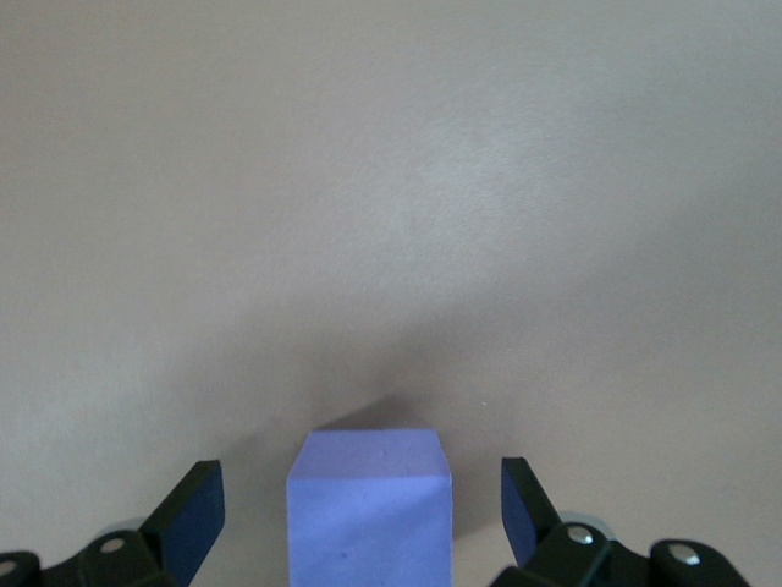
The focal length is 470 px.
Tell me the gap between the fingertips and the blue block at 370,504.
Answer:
I estimate 1.7 centimetres.
